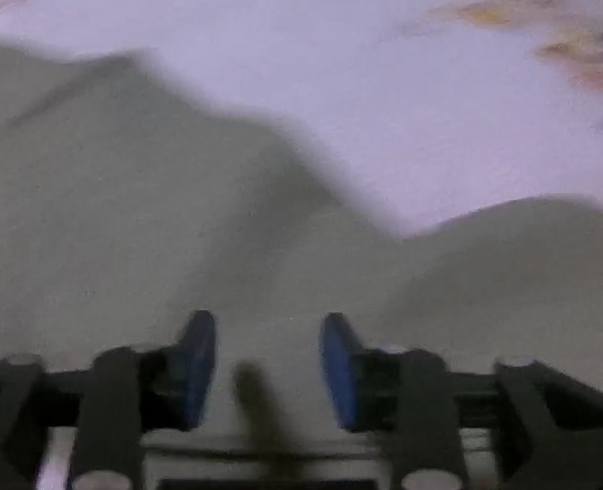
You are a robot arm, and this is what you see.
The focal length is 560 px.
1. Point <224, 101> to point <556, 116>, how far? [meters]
Around 0.281 meters, point to point.
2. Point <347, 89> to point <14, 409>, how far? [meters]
Around 0.395 meters, point to point.
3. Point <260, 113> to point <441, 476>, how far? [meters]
Around 0.352 meters, point to point.
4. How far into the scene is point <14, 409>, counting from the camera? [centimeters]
That's 7.3 centimeters.
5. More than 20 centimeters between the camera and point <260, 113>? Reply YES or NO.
YES
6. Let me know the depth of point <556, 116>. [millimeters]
442 millimeters.
